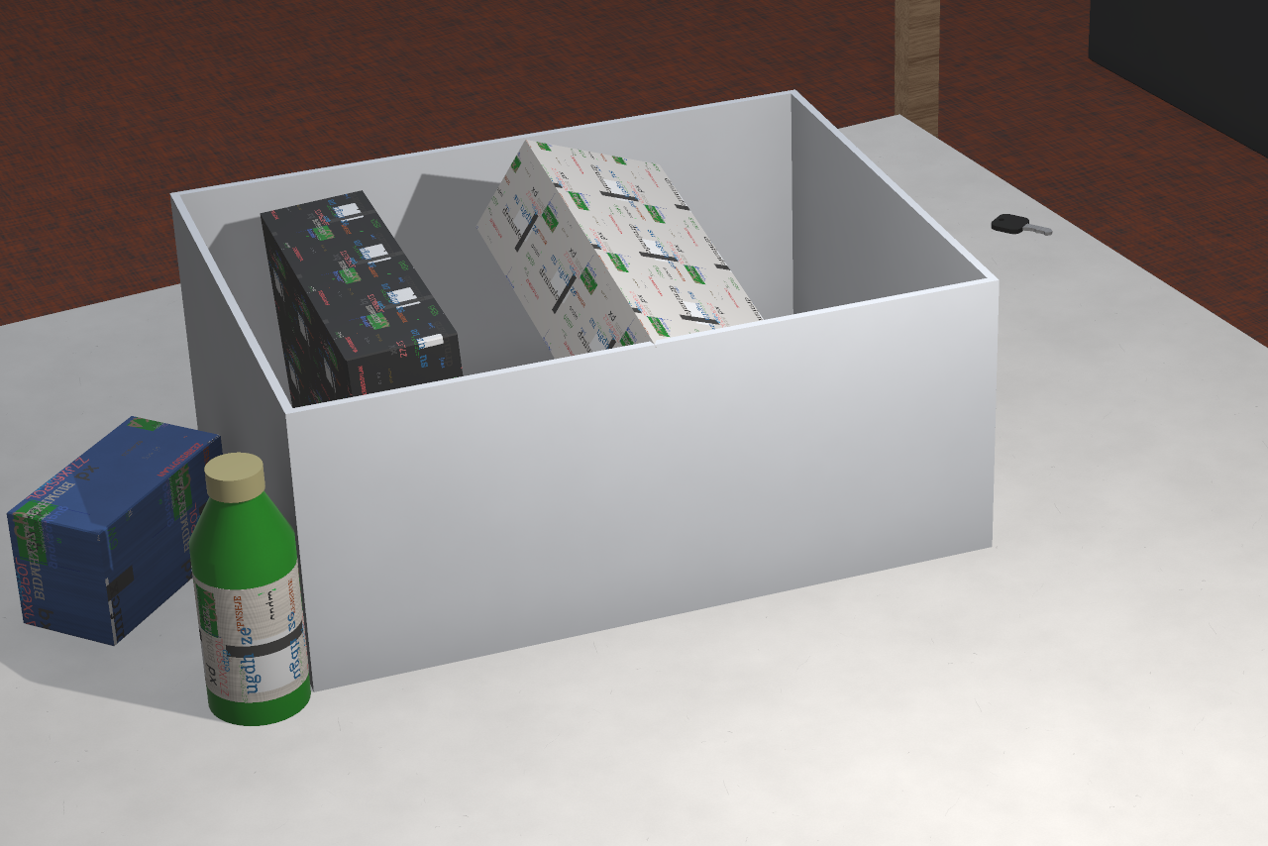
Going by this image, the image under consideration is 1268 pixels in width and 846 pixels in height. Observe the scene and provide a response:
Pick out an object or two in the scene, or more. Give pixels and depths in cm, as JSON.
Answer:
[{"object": "bottle", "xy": [248, 598], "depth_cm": 154.5}]

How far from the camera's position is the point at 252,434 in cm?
164.8

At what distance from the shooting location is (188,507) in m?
1.699

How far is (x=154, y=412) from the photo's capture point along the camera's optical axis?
6.227ft

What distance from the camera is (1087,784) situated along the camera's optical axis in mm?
1511

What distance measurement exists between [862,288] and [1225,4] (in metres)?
2.219

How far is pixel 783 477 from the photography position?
1.648 meters

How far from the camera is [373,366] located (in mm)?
1596

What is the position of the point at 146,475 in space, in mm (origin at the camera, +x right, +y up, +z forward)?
(-273, -29, 1676)

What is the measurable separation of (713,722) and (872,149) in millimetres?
762

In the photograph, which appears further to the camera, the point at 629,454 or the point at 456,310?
the point at 456,310

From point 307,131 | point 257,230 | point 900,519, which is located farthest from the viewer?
point 307,131

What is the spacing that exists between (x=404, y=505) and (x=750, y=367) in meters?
0.200

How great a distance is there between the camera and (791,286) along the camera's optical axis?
76.61 inches

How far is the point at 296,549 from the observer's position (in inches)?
61.99

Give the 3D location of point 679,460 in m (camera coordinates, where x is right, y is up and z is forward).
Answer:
(0.024, -0.020, 1.620)

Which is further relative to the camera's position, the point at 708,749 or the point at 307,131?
the point at 307,131

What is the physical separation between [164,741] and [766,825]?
1.067ft
